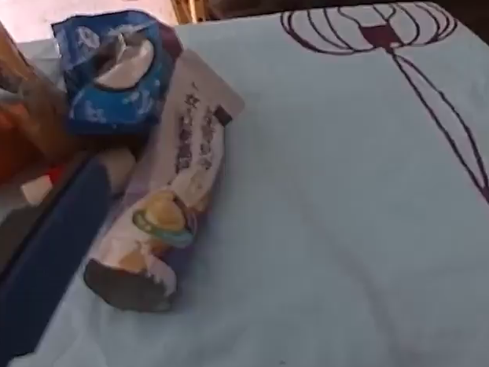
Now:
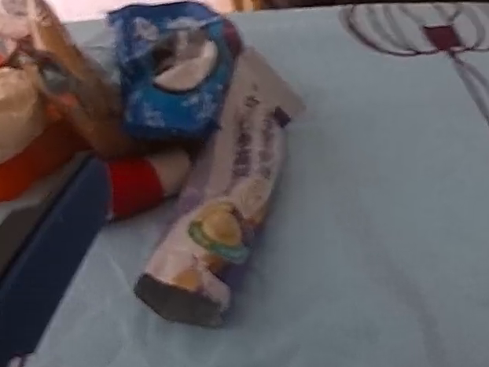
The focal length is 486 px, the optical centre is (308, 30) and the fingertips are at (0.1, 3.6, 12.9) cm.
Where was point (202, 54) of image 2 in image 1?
[139, 54]
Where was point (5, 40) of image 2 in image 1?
out of view
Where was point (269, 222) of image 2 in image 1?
[212, 211]
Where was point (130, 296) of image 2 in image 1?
[81, 287]
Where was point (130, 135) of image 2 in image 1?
[73, 132]
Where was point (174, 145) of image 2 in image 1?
[118, 143]
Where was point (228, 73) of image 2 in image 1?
[166, 72]
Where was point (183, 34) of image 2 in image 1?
[122, 38]
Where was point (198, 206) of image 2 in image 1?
[142, 197]
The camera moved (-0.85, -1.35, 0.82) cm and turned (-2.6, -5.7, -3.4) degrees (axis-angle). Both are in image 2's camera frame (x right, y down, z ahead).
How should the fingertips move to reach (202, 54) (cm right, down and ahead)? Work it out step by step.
Match in image 1: (139, 54)
Lens distortion: small
With the camera's turn undone = (139, 54) rotated by (2.6, 5.7, 3.4) degrees = (191, 23)
Disparity in y = 23 - 54 = -31 px
Pixels from centre = 23 - 30 = -7 px
Depth = (focal length * move down - pixels from centre * move ahead) / disparity = (486 * (-1.35) - (-7) * 0.82) / (-31) = (-656.1 - (-5.74)) / (-31) = -650.36 / (-31) = 21.0 cm
Right of the camera = (x - centre x) * depth / focal length = (202 - 308) * 21.0 / 486 = -4.6 cm
Down from the camera = (y - centre y) * depth / focal length = (54 - 30) * 21.0 / 486 = 1.0 cm
Offset = (right, down, depth) - fingertips = (-4.6, 1.0, 21.0) - (0.1, 3.6, 12.9) = (-4.7, -2.6, 8.1) cm
Between the fingers? no
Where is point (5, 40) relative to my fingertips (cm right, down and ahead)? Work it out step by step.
Match in image 1: out of view, so can't triangulate
Depth: about 24.6 cm
Right of the camera: about -17.9 cm
Down from the camera: about 0.6 cm
Offset = (right, down, depth) - fingertips = (-17.9, 0.6, 24.6) - (0.1, 3.6, 12.9) = (-18.0, -3.0, 11.7) cm
Between the fingers? no
